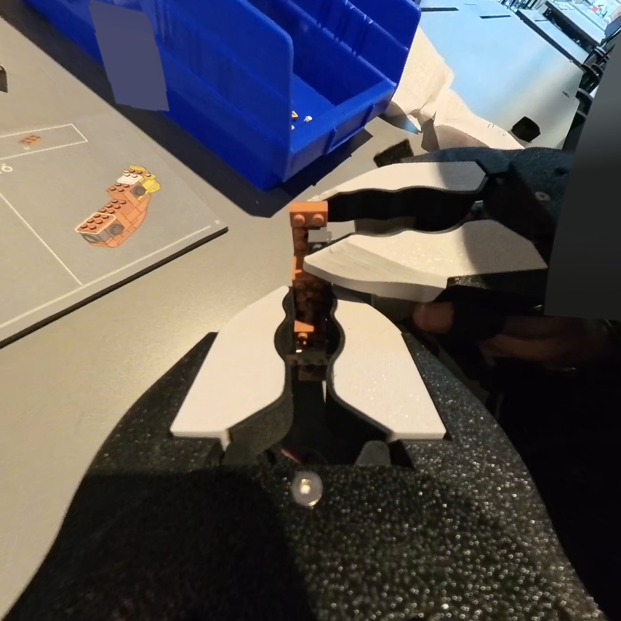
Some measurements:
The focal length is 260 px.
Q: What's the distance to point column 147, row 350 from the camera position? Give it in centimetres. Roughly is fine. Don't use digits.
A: Fourteen centimetres.
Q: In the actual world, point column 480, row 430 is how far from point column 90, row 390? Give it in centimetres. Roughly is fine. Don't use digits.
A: Sixteen centimetres.
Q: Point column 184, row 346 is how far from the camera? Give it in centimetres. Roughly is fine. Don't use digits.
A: Fifteen centimetres.
